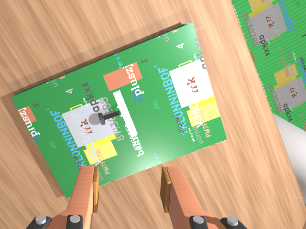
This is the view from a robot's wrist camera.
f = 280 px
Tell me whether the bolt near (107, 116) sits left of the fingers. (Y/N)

Y.

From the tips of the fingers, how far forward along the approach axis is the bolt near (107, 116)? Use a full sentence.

Only counting the approach direction, the bolt near (107, 116) is forward of the fingertip plane by 14.5 centimetres.

